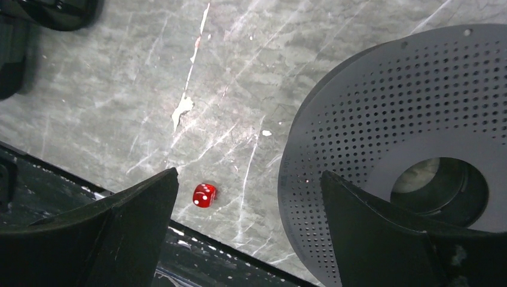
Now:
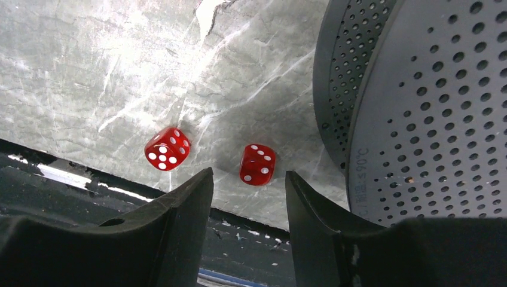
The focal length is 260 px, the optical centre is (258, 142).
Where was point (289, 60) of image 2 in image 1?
[216, 138]
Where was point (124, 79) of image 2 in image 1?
[140, 147]
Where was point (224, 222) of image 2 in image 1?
[193, 237]
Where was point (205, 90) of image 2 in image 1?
[177, 153]
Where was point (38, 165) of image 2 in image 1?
[94, 193]
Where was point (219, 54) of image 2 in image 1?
[183, 135]
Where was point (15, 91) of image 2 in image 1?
[92, 152]
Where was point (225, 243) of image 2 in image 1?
[194, 255]
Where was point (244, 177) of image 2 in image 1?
[194, 201]
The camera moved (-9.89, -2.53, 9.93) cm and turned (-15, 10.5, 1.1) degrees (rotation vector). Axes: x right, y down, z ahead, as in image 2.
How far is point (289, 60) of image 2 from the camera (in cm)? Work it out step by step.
Match in image 1: (216, 138)
Lens distortion: small
Without the rotation = (216, 138) rotated by (15, -10.5, -1.1) degrees = (161, 67)
Disparity in x = 161 - 289 = -128 px
Pixels from centre = 161 - 258 = -97 px
Depth = (focal length * move right - pixels from centre * move ahead) / disparity = (260 * (-9.89) - (-97) * 9.93) / (-128) = (-2571.4 - (-963.21)) / (-128) = -1608.19 / (-128) = 12.6 cm
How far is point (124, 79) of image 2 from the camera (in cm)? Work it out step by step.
Match in image 1: (140, 147)
Lens distortion: small
Without the rotation = (140, 147) rotated by (15, -10.5, -1.1) degrees = (71, 77)
Disparity in x = 71 - 124 = -53 px
Pixels from centre = 71 - 258 = -187 px
Depth = (focal length * move right - pixels from centre * move ahead) / disparity = (260 * (-9.89) - (-187) * 9.93) / (-53) = (-2571.4 - (-1856.91)) / (-53) = -714.49 / (-53) = 13.5 cm
